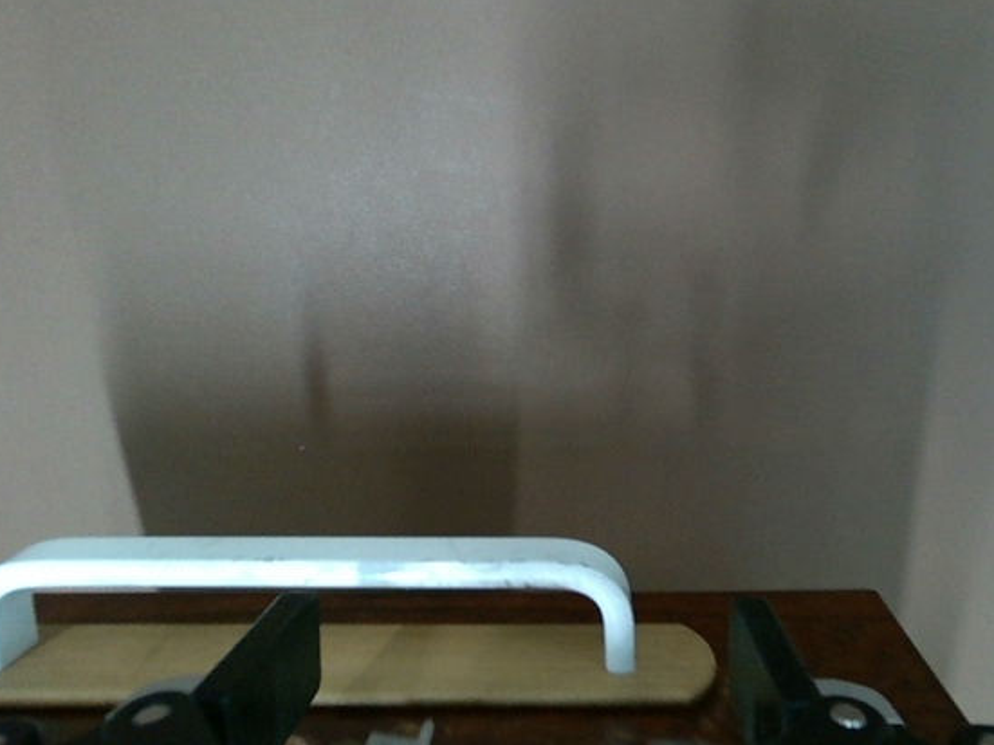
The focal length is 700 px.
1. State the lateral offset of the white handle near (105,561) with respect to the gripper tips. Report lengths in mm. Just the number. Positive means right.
-106
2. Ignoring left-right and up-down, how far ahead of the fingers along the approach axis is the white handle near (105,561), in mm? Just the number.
10
